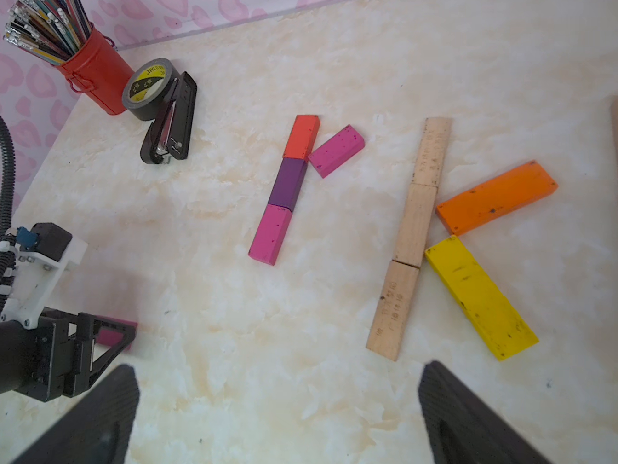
**Question:** If the yellow block near [507, 335] stays put and the purple block near [289, 178] is nudged sideways toward it, is the purple block near [289, 178] nudged right or left?
**Answer:** Right

**Question:** If the photo were cut vertically halfway between the yellow block near [507, 335] and the laid pink block near [338, 149], would the laid pink block near [338, 149] be on the left or right piece?
**Answer:** Left

**Question:** To shrink the gap between the purple block near [289, 178] and the orange block near [525, 184], which way in the picture should the purple block near [289, 178] be slid, left or right?
**Answer:** Right

**Question:** Turning the picture 90 degrees clockwise into portrait, which half would hold the orange block near [525, 184], the bottom or top?
**Answer:** Bottom

